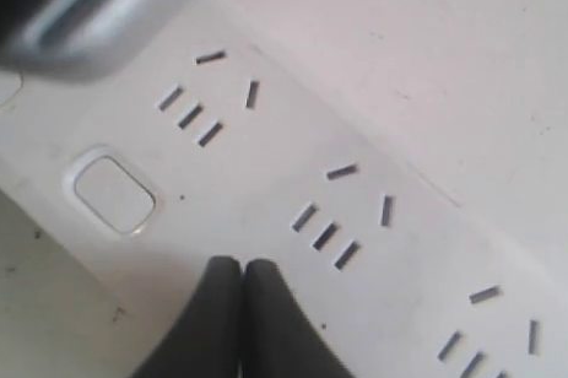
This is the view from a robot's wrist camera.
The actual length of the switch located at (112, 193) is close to 1.9 centimeters.
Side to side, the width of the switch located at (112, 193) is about 1.1 centimeters.
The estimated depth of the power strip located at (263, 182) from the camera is 14.4 centimeters.
